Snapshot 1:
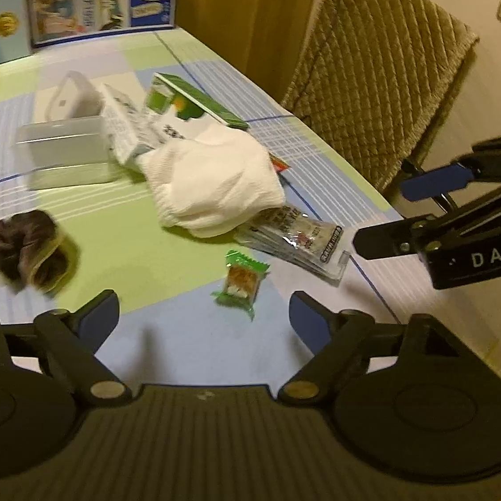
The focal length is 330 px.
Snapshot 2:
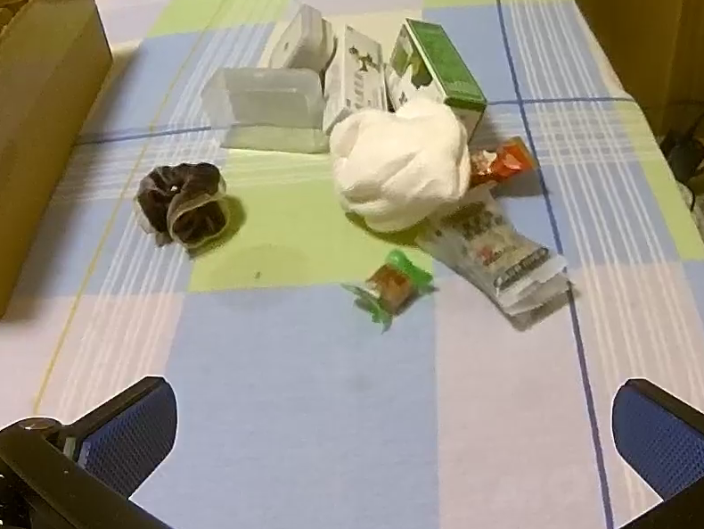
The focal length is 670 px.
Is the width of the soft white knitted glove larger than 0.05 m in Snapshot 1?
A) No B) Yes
B
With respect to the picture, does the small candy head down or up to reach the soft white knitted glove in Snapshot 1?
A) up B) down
A
